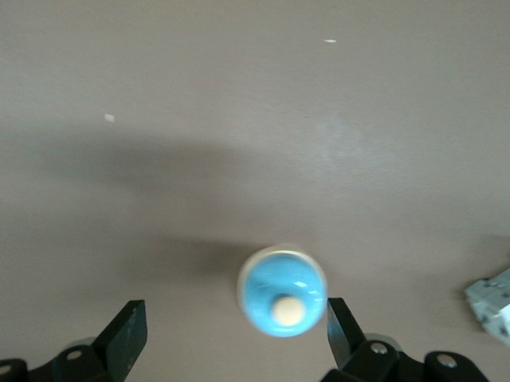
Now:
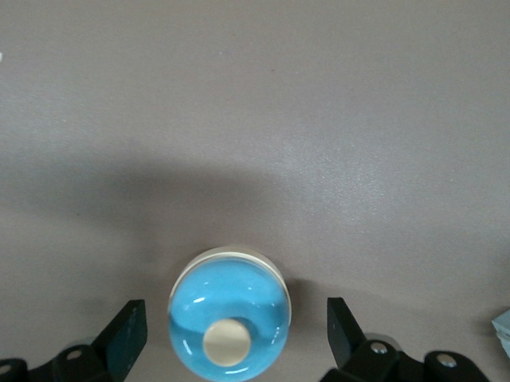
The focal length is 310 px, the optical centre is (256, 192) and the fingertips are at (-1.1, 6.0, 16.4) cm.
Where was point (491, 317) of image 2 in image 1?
[466, 285]
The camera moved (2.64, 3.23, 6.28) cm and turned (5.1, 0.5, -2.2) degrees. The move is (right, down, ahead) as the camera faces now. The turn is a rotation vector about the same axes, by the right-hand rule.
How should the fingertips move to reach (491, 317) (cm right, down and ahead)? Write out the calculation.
Match in image 1: (466, 285)
Lens distortion: small
Without the rotation = (466, 285) rotated by (-5.1, -0.5, 2.2) degrees = (464, 324)
Parallax in x = 464 - 491 = -27 px
Pixels from centre = 464 - 256 = 208 px
Depth = (focal length * move right - pixels from centre * move ahead) / parallax = (310 * 2.64 - 208 * 6.28) / (-27) = (818.4 - 1306.24) / (-27) = -487.84 / (-27) = 18.1 cm
Right of the camera: about 13.9 cm
Down from the camera: about 7.4 cm
From the fingertips = (right, down, depth) - fingertips = (13.9, 7.4, 18.1) - (-1.1, 6.0, 16.4) = (15.0, 1.4, 1.7) cm
Would the fingertips close on that exact spot? no
